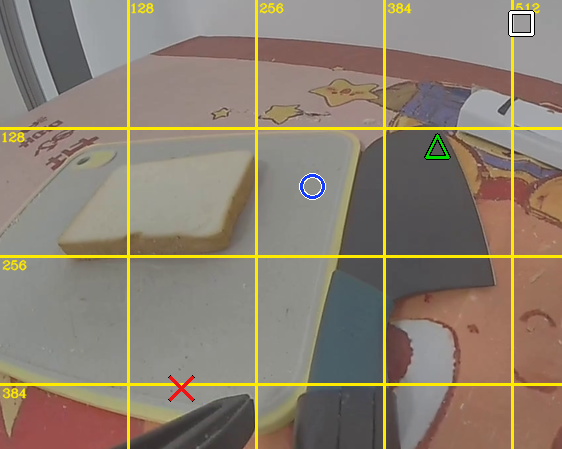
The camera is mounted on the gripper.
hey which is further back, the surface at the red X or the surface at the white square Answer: The surface at the white square
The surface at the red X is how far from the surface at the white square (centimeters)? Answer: 43.3cm
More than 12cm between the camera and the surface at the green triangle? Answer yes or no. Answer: Yes
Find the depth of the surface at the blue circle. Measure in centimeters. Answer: 19.8cm
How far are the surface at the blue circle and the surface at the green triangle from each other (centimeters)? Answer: 9.1cm
